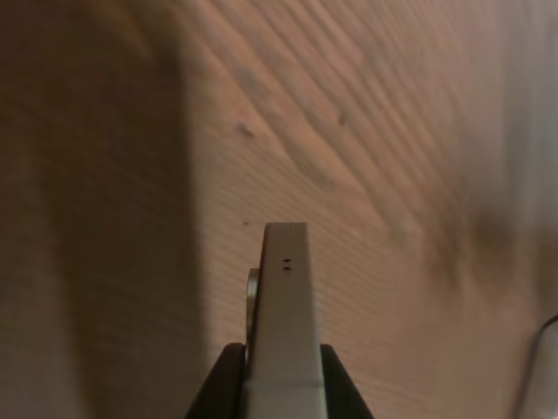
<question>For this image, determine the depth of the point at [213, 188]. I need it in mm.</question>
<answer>178 mm from the camera.</answer>
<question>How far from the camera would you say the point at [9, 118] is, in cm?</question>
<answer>The camera is 12.9 cm from the point at [9, 118].</answer>
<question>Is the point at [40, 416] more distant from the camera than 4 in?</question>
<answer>Yes.</answer>
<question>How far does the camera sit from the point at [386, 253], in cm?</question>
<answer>Looks like 26.3 cm.</answer>
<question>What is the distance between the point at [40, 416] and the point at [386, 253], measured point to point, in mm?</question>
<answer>I'd say 183 mm.</answer>
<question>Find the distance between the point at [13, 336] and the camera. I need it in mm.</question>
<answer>Approximately 137 mm.</answer>
